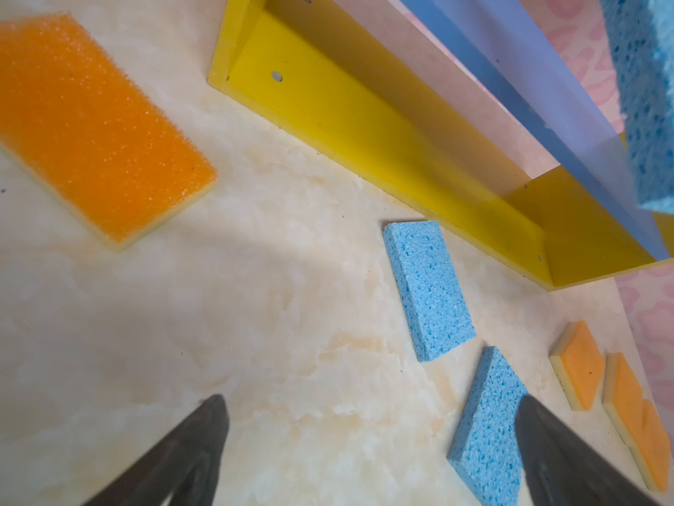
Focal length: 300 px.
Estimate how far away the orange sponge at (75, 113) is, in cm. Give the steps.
Actual size ≈ 7.3 cm
Edge pixels: (22, 164), (121, 71)
Size in the image = √((121 − 22)² + (164 − 71)²) = 136 px
Distance = focal length × actual size ÷ size in the image = 300 × 7.3 ÷ 136 = 16.1 cm
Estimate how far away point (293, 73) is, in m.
0.272
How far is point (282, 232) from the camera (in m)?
0.226
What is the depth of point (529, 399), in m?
0.088
